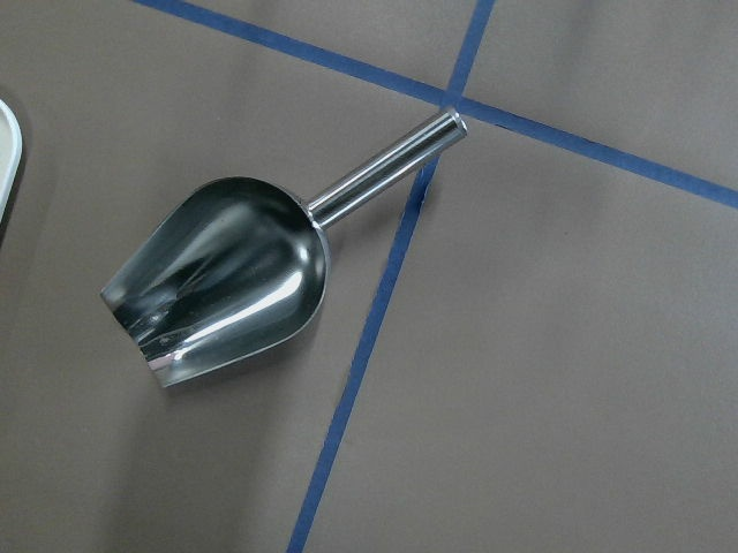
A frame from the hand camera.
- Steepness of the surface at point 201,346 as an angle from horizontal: 8 degrees
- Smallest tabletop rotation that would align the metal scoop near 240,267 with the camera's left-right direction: 36 degrees
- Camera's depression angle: 86 degrees
